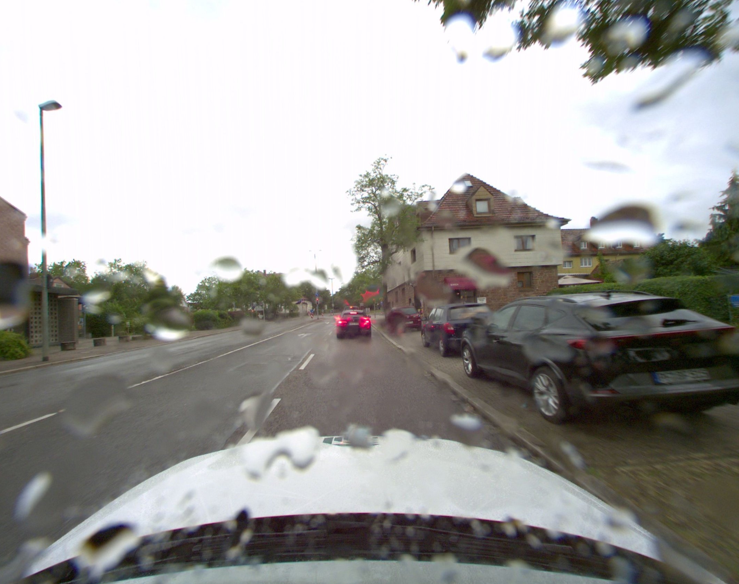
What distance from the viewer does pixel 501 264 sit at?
79.4 feet

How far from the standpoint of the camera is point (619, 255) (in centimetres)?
5216

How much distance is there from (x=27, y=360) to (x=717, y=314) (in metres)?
19.4

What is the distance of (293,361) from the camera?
385 inches

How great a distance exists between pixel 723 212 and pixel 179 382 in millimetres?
35134

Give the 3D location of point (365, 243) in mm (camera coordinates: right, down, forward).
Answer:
(-390, -3218, 22972)

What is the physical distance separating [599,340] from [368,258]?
22847mm

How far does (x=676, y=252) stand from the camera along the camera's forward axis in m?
22.0

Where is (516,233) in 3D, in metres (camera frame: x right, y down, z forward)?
(10.12, -3.93, 24.44)

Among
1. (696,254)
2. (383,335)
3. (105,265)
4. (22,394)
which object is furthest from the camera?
(105,265)

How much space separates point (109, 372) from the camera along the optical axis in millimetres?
8650

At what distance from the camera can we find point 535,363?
12.6ft

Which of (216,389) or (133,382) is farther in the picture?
(133,382)

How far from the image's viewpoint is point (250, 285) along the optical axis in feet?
240

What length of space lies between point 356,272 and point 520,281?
11822 millimetres

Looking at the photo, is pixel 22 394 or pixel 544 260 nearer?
pixel 22 394

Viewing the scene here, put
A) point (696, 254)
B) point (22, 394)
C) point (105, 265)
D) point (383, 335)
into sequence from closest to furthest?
point (22, 394) < point (383, 335) < point (696, 254) < point (105, 265)

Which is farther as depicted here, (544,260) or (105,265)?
(105,265)

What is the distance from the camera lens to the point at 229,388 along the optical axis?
629cm

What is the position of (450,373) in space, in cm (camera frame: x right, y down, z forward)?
(171, 173, 728)

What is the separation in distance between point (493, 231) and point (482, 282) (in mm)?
3816

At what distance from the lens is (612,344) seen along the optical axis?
3670 mm

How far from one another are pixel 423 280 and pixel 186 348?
51.4 ft
